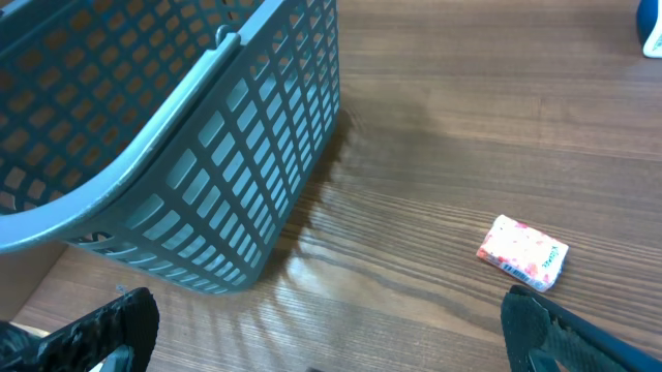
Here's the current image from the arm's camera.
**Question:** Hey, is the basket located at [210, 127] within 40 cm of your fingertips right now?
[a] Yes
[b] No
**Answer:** a

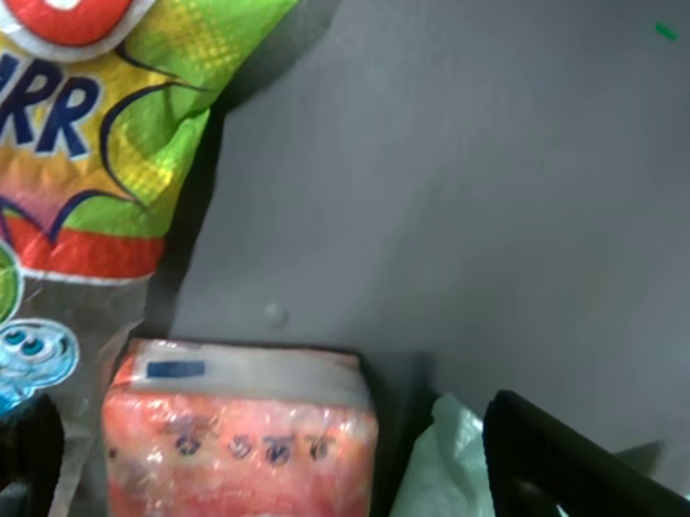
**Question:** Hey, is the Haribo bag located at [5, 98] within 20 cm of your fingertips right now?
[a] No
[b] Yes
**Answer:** b

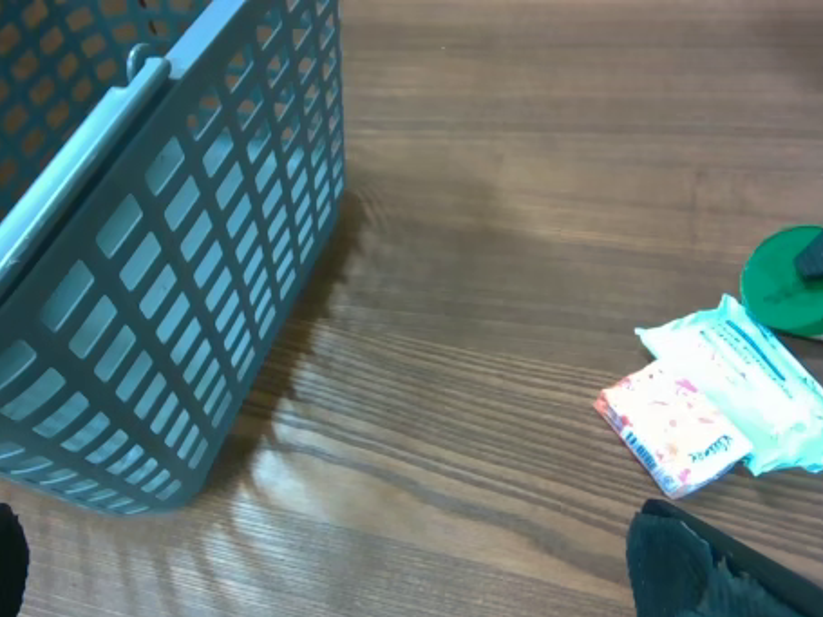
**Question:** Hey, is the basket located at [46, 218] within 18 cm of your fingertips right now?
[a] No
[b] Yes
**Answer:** b

